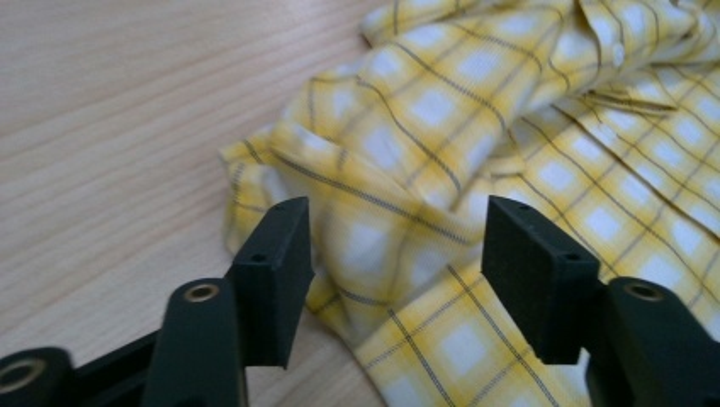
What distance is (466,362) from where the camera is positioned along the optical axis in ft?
0.42

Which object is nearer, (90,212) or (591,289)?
(591,289)

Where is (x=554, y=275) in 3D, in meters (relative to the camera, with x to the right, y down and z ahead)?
(0.037, 0.014, 0.070)

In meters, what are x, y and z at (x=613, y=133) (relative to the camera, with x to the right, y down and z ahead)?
(0.134, -0.037, 0.193)

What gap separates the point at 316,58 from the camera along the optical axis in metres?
0.19

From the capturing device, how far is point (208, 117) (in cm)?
16.3

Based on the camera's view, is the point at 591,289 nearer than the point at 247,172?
Yes

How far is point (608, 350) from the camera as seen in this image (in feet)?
0.21

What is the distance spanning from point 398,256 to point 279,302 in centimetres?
6.2

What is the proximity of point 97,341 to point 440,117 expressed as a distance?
0.471 ft

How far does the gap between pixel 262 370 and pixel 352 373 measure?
30 millimetres

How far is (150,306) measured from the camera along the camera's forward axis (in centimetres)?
12.4

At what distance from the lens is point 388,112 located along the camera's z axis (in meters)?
0.15

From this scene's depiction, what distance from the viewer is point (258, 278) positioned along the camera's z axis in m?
0.07

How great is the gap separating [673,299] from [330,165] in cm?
9.3

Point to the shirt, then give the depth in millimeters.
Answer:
(511, 111), 154 millimeters

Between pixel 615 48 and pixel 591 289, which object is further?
pixel 615 48

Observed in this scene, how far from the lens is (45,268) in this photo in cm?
12.5
